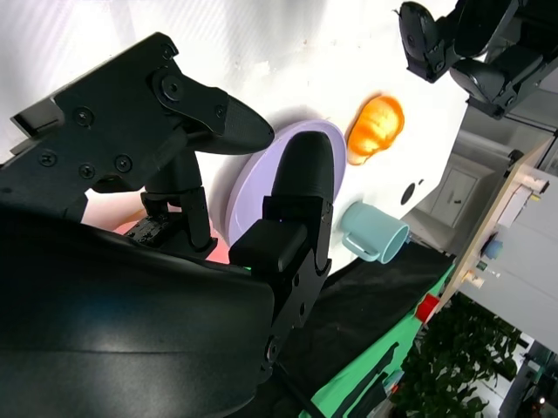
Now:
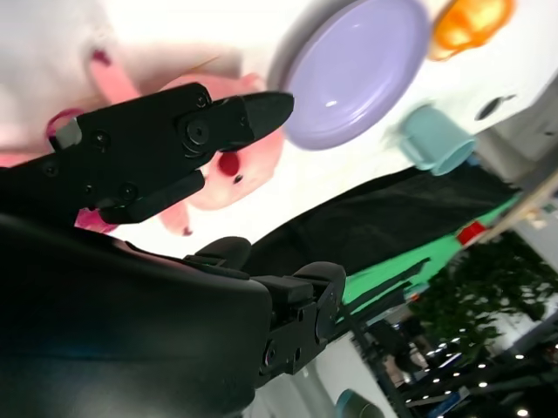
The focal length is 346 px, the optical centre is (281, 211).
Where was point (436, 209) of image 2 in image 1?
[389, 292]
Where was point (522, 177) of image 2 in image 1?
[450, 242]
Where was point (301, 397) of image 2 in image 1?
out of view
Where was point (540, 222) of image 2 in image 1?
[478, 280]
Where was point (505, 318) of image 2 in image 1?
[483, 384]
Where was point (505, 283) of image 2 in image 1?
[470, 347]
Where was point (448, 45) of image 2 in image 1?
[363, 152]
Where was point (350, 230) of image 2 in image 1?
[313, 333]
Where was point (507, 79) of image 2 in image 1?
[415, 168]
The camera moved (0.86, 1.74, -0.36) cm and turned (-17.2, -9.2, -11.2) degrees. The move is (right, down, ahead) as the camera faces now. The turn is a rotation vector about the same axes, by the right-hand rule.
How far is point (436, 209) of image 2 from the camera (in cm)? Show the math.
Same point in image 1: (389, 292)
Lens distortion: small
With the camera's turn undone = (389, 292) rotated by (17.2, 9.2, 11.2) degrees = (440, 214)
Disparity in y = 214 - 209 = 5 px, too small to triangulate
Depth ≈ 103.5 cm
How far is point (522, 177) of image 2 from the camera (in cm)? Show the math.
Same point in image 1: (450, 242)
Lens distortion: small
With the camera's turn undone = (450, 242) rotated by (17.2, 9.2, 11.2) degrees = (526, 177)
Disparity in x = 526 - 522 = 4 px, too small to triangulate
Depth ≈ 199.5 cm
